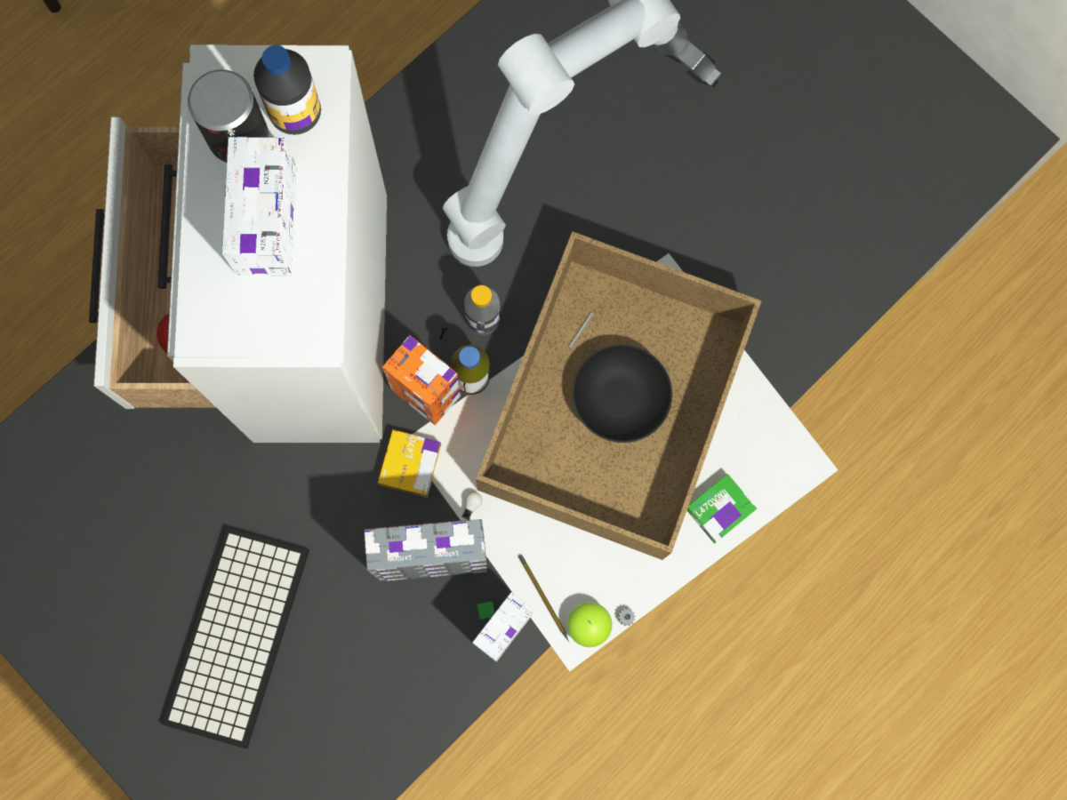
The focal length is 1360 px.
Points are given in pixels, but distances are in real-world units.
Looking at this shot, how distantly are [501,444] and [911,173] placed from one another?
79.5 centimetres

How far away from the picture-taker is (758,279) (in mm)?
2150

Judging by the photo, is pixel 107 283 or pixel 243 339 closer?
pixel 243 339

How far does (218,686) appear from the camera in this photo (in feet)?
6.535

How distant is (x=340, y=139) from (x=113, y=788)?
1635 millimetres

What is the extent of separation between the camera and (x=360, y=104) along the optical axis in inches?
69.74

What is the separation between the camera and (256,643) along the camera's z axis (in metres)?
2.003

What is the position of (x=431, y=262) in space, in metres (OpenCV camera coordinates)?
(-0.161, -0.217, 2.144)

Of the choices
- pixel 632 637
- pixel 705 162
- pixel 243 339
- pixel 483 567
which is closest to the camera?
pixel 243 339

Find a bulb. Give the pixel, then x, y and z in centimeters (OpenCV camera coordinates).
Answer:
(471, 504), at (-9.3, 15.7, 204.4)

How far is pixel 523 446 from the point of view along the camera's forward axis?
6.838 ft

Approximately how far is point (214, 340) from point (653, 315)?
30.83 inches

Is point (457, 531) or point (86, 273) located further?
point (86, 273)

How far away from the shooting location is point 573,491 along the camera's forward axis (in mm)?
2072

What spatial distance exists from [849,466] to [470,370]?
1172 millimetres

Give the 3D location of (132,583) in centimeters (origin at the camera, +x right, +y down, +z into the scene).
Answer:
(-60.0, 27.5, 203.3)

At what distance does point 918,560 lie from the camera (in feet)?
9.278

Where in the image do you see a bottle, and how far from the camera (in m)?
(482, 310), 2.015 m

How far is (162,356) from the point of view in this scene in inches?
75.59
